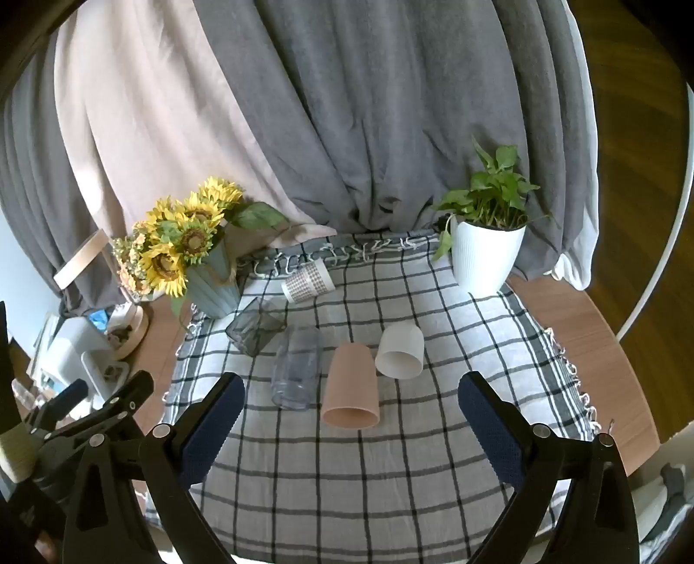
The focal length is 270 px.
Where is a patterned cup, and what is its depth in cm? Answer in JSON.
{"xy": [309, 281], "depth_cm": 49.7}
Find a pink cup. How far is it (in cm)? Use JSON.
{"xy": [351, 385], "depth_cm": 31.3}
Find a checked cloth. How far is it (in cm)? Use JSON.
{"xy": [347, 477], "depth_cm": 28.4}
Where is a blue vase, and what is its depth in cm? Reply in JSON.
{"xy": [214, 288], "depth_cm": 47.7}
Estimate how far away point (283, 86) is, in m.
0.334
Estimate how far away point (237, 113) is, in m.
0.432
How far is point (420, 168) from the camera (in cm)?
44.9
